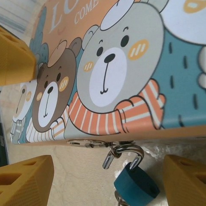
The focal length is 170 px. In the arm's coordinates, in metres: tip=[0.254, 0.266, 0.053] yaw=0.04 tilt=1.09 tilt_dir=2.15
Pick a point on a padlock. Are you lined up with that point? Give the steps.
Padlock: at (137, 187)
Spot straight below the gripper: (129, 166)
Error right in the image: about 0.005 m
Error up in the image: about -0.011 m
Image right, in the arm's axes = (cos(yaw), sin(yaw)) = (cos(0.04), sin(0.04)) = (0.999, 0.040)
Image up, in the arm's axes = (-sin(yaw), cos(yaw)) = (-0.040, 0.999)
Move = error right * image right + error up * image up = 0.005 * (0.999, 0.040) + (-0.011) * (-0.040, 0.999) = (0.005, -0.011) m
New position = tip + move = (0.254, 0.266) + (0.005, -0.011) = (0.259, 0.255) m
Distance to move = sqrt(0.005^2 + (-0.011)^2) = 0.012 m
Lined up (within 0.02 m)? 0.012 < 0.02, so yes
